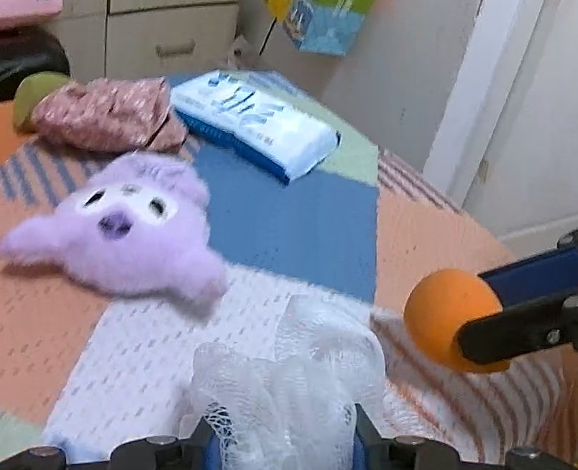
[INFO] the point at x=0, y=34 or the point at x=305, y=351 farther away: the point at x=0, y=34
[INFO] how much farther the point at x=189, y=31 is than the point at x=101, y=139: 90.6 centimetres
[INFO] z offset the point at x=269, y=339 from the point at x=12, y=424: 6.2 centimetres
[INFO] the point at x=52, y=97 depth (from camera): 30.7 centimetres
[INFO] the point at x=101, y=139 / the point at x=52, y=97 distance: 4.5 centimetres
